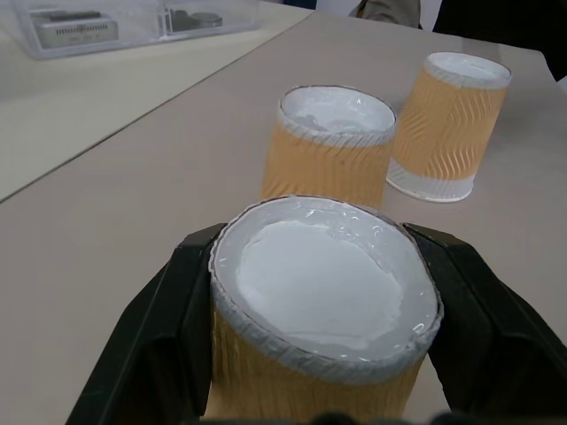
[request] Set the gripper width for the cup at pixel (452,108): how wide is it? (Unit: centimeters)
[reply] Approx. 6.0 centimeters.
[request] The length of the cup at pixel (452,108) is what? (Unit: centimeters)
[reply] Approx. 10.2 centimeters.
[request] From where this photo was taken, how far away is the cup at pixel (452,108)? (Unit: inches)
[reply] Approx. 8.6 inches.
